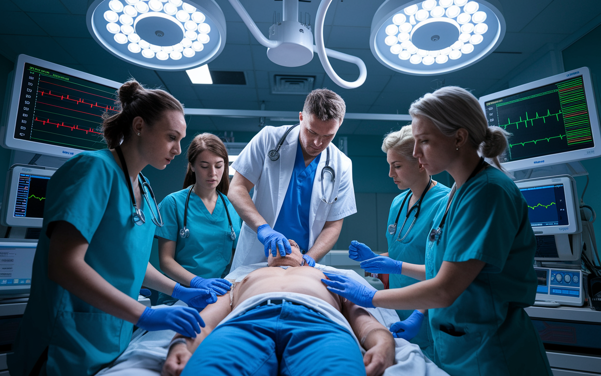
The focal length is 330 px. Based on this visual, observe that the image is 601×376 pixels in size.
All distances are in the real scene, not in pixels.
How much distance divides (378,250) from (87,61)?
4504 mm

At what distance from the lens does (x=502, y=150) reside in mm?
1079

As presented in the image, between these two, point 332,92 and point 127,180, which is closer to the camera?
point 127,180

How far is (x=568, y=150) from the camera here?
1.90 metres

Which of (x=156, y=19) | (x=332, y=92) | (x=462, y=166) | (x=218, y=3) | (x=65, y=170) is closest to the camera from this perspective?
(x=65, y=170)

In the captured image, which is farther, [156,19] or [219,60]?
[219,60]

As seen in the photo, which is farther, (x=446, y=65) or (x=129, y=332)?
(x=446, y=65)

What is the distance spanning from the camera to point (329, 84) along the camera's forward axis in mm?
4051

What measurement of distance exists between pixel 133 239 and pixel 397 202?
4.62 ft

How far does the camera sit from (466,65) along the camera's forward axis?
1.48 meters

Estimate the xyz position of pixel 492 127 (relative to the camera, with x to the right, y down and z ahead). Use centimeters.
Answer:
(64, -20, 111)

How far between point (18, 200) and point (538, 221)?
273 cm

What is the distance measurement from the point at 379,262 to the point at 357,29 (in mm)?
2370

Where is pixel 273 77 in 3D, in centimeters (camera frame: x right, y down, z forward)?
(-31, -129, 388)

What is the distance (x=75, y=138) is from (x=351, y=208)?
5.33ft

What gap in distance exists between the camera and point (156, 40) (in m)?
1.45

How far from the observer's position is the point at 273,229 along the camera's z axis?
6.07 feet

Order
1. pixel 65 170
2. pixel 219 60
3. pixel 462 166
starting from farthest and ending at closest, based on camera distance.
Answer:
pixel 219 60
pixel 462 166
pixel 65 170

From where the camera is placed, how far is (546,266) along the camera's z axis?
186 cm

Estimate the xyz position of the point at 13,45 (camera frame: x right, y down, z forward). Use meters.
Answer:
(-2.96, -1.46, 3.43)

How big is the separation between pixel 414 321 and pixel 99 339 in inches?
41.9

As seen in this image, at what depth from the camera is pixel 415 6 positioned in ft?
4.33

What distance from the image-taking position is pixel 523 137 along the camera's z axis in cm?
208
